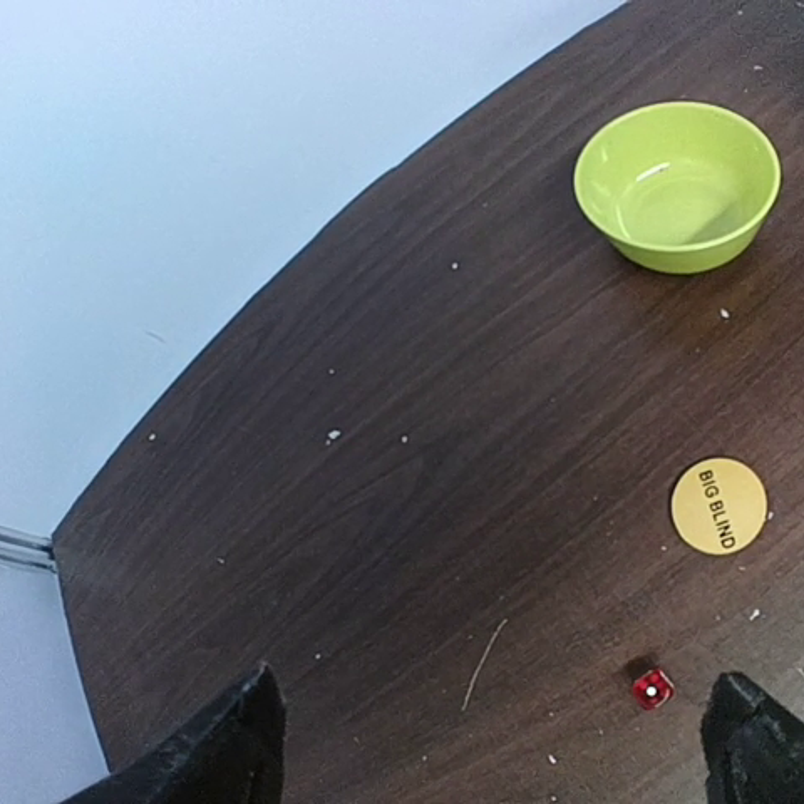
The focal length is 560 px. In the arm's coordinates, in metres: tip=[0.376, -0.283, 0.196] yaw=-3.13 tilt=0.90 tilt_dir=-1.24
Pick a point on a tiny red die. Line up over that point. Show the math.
Tiny red die: at (652, 687)
Going straight down, the gripper lands at: (629, 670)
Gap right in the picture ~ 0.012 m
Gap up in the picture ~ -0.008 m
Picture right, in the arm's axes = (cos(yaw), sin(yaw)) = (cos(-3.13), sin(-3.13)) = (-1.000, -0.012)
Picture up, in the arm's axes = (-sin(yaw), cos(yaw)) = (0.012, -1.000)
Move = gap right * picture right + gap up * picture up = 0.012 * (-1.000, -0.012) + (-0.008) * (0.012, -1.000) = (-0.012, 0.008) m
New position = tip + move = (0.376, -0.283) + (-0.012, 0.008) = (0.364, -0.275) m
Distance to move = sqrt((-0.012)**2 + 0.008**2) = 0.014 m
Lined up already (within 0.02 m)? 0.014 < 0.02, so yes
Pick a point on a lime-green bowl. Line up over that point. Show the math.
Lime-green bowl: at (675, 180)
Going straight down, the gripper lands at: (629, 670)
Gap right in the picture ~ 0.060 m
Gap up in the picture ~ 0.273 m
Picture right, in the arm's axes = (cos(yaw), sin(yaw)) = (cos(-3.13), sin(-3.13)) = (-1.000, -0.012)
Picture up, in the arm's axes = (-sin(yaw), cos(yaw)) = (0.012, -1.000)
Move = gap right * picture right + gap up * picture up = 0.060 * (-1.000, -0.012) + 0.273 * (0.012, -1.000) = (-0.057, -0.274) m
New position = tip + move = (0.376, -0.283) + (-0.057, -0.274) = (0.319, -0.557) m
Distance to move = sqrt((-0.057)**2 + (-0.274)**2) = 0.280 m
Lined up already (within 0.02 m)? 0.280 >= 0.02, so no
